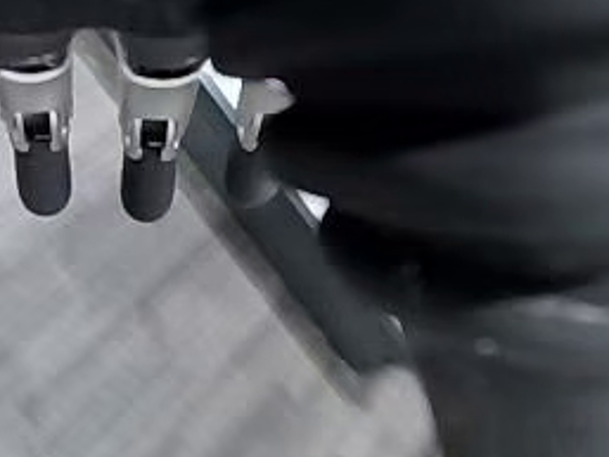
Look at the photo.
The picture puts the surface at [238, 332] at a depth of 80.3 centimetres.
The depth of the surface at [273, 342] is 83.1 centimetres.
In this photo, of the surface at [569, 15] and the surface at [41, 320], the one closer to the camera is the surface at [569, 15].
